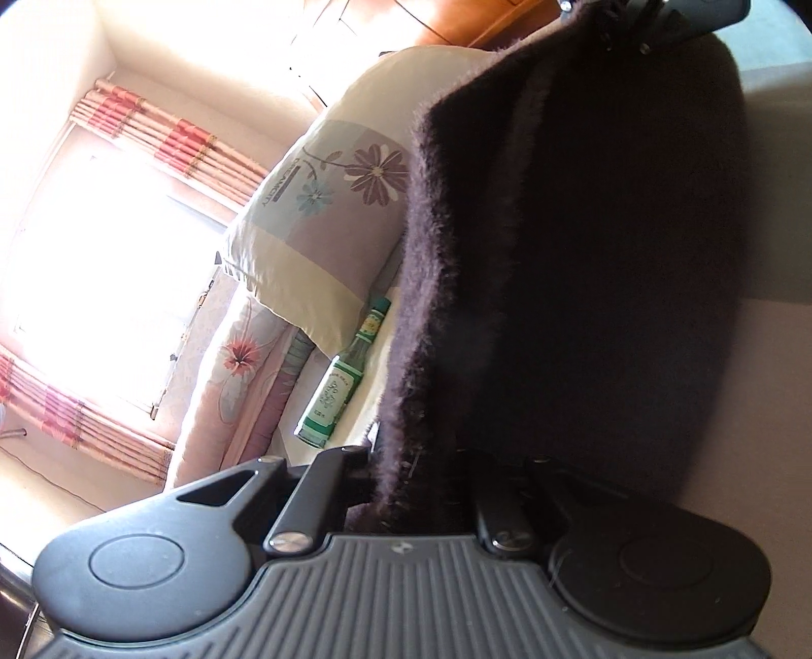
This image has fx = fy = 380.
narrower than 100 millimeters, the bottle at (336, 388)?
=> Yep.
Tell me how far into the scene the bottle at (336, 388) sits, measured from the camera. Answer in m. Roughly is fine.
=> Looks like 0.52 meters.
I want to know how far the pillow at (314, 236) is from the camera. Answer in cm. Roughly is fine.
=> Its depth is about 55 centimeters.
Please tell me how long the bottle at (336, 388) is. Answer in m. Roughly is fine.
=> About 0.24 meters, I think.
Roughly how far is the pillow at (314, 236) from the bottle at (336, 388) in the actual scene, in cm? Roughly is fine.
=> About 23 centimeters, straight-line.
